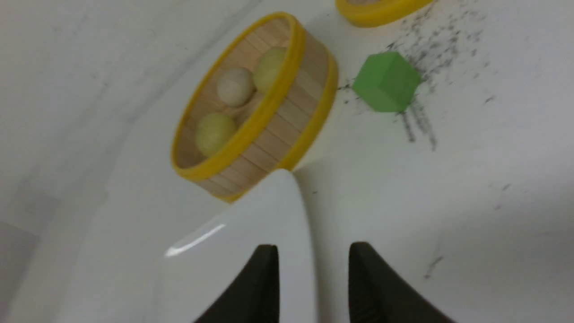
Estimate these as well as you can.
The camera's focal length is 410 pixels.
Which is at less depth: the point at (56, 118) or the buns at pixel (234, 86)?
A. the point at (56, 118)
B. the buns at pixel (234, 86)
B.

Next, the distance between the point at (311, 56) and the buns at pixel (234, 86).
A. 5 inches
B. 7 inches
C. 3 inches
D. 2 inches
A.

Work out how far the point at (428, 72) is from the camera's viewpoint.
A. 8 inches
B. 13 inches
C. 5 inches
B.

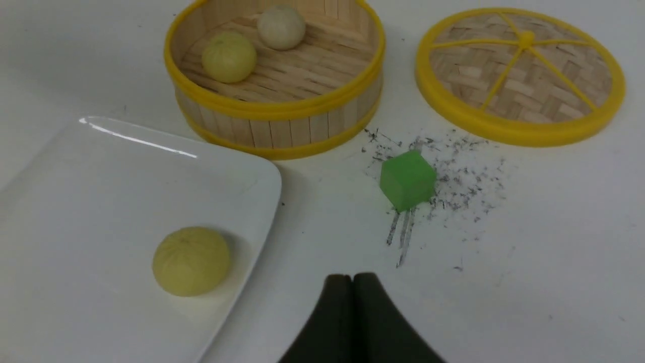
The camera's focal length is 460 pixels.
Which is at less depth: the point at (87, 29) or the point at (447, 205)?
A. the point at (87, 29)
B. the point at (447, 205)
B.

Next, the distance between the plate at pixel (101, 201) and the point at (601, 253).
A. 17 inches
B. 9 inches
A.

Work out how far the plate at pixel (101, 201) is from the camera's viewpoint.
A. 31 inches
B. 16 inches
B.

